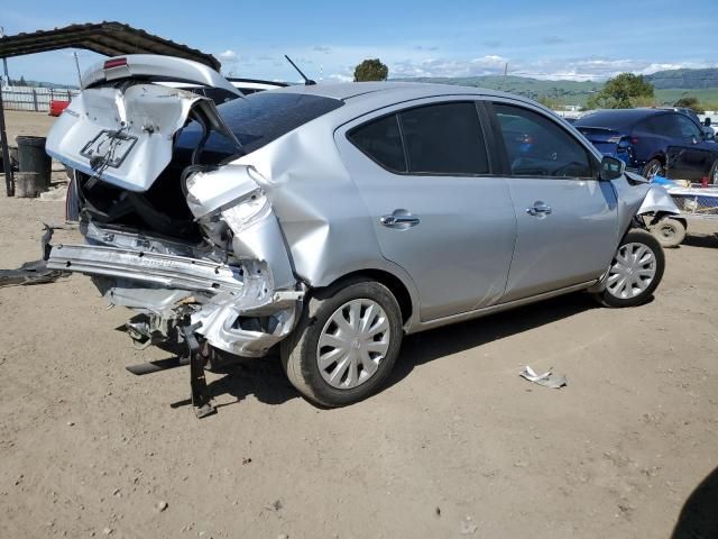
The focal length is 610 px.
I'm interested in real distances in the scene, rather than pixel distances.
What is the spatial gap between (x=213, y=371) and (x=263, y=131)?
4.57 ft

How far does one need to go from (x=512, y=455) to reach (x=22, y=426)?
266cm

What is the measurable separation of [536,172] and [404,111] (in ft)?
4.15

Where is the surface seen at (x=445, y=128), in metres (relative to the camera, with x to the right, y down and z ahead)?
(0.57, -0.92, 3.96)

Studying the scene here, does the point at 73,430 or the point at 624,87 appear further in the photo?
the point at 624,87

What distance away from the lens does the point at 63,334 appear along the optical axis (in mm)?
4508

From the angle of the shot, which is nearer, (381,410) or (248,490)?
(248,490)

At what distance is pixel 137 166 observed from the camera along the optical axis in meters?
3.04

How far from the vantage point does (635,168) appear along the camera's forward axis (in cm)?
1198

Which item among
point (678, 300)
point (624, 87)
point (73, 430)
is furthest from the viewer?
point (624, 87)

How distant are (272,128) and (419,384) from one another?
6.17 feet

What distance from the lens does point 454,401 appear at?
382 centimetres

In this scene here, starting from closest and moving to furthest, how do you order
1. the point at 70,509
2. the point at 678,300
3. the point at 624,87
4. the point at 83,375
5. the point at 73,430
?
1. the point at 70,509
2. the point at 73,430
3. the point at 83,375
4. the point at 678,300
5. the point at 624,87

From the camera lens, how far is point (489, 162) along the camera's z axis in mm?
4121

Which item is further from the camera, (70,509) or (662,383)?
(662,383)

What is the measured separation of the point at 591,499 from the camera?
2.94 m

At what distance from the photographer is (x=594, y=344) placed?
483 cm

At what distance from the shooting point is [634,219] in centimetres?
540

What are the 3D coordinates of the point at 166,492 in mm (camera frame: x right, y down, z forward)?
(-906, 1049, 2855)

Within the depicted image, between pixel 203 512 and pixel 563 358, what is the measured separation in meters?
2.90

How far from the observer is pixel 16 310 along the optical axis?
4.90 metres

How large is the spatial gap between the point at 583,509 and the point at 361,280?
163 cm

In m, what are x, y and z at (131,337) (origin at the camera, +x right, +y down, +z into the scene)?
(-1.50, 0.45, 4.01)
